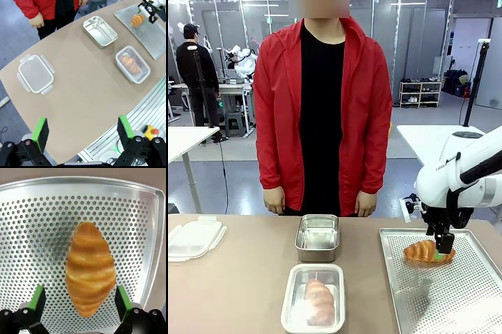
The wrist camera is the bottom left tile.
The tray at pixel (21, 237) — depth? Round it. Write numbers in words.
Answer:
sixteen centimetres
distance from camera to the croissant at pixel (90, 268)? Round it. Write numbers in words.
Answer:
fourteen centimetres
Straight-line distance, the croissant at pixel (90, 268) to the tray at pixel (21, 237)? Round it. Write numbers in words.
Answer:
ten centimetres
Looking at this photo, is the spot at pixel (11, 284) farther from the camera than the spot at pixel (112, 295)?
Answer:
no
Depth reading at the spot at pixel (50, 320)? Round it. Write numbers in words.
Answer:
twenty-one centimetres
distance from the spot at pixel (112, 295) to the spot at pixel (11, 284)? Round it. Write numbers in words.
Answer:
eighteen centimetres
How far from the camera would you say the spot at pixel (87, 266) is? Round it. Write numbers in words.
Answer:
fourteen centimetres
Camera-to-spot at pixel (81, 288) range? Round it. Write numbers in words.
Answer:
fourteen centimetres
